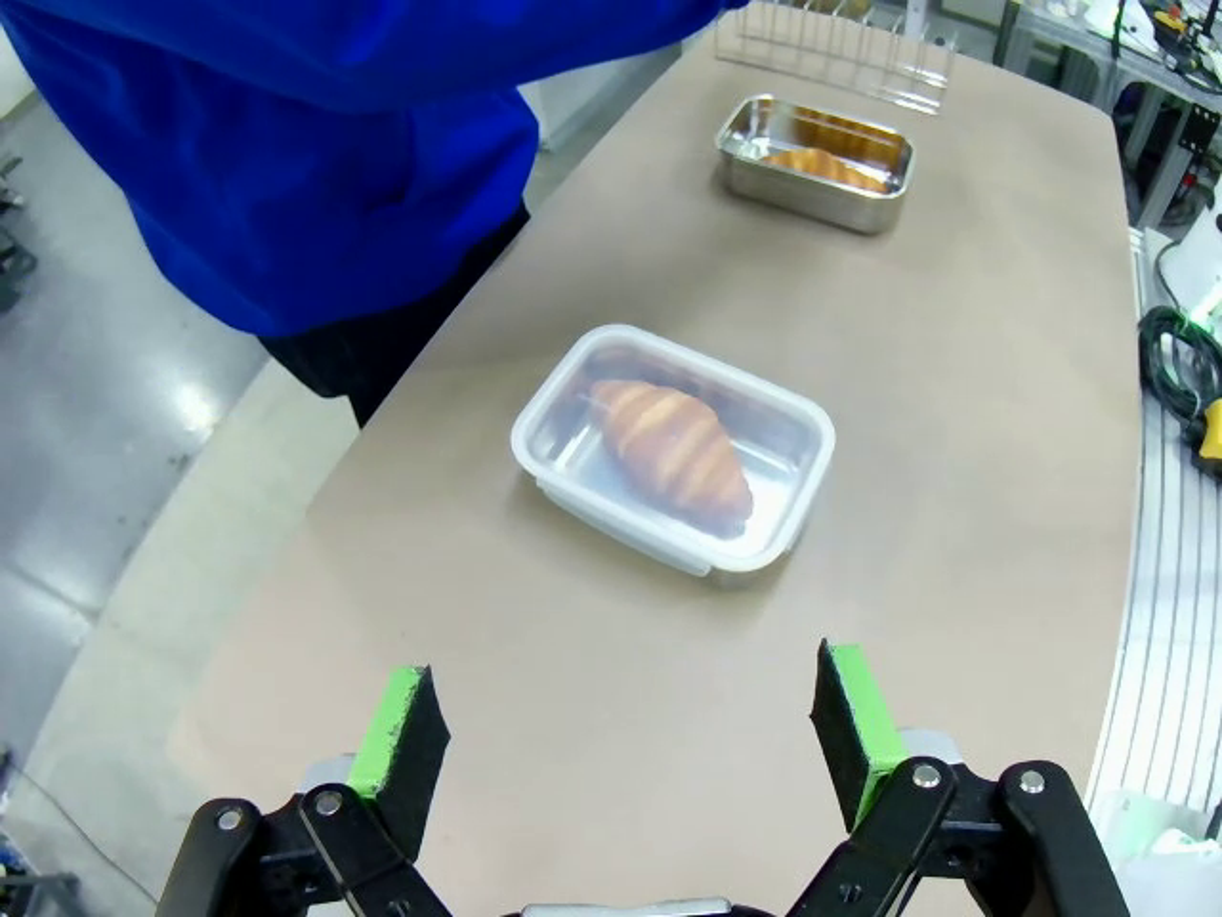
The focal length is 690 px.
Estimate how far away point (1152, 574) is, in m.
0.554
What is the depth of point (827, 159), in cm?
60.3
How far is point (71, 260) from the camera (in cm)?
224.0
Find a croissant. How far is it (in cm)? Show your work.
Position in the image: (673, 447)
Edges: (635, 382), (720, 529)
Size in pixels = sqrt((720 - 635)**2 + (529 - 382)**2) = 170 px
Physical size ~ 12.1 cm
Distance from the camera = focal length * physical size / size in pixels = 690 * 12.1 / 170 = 49.1 cm
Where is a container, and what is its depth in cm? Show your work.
Position in the image: (592, 447)
Edges: (536, 393), (805, 511)
Size in pixels = sqrt((805 - 536)**2 + (511 - 393)**2) = 294 px
Physical size ~ 19.6 cm
Distance from the camera = focal length * physical size / size in pixels = 690 * 19.6 / 294 = 46.0 cm
